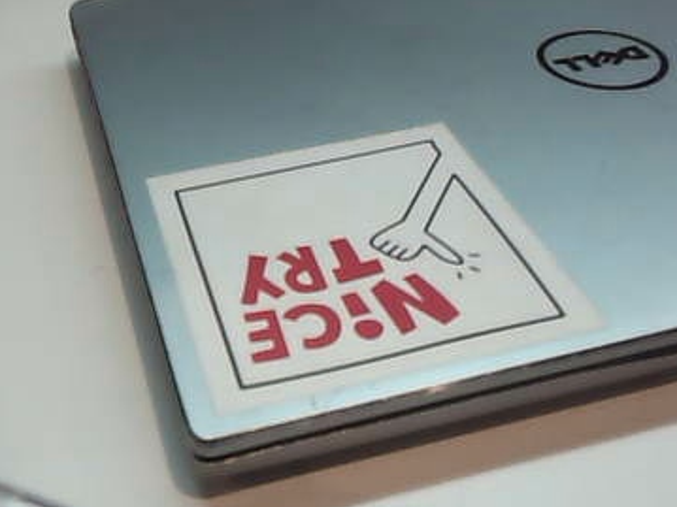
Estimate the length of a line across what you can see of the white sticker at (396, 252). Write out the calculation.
True span ≈ 8.9 cm
Edge pixels: (180, 297), (525, 226)
Span in pixels = sqrt((525 - 180)^2 + (297 - 226)^2) = 352 px
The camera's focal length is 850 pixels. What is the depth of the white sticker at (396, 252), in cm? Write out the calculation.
Depth = focal length * true span / span in pixels = 850 * 8.9 / 352 = 21.5 cm
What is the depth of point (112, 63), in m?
0.292
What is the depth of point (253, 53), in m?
0.293
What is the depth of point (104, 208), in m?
0.268
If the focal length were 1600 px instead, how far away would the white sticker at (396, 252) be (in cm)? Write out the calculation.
Depth = focal length * true span / span in pixels = 1600 * 8.9 / 352 = 40.5 cm
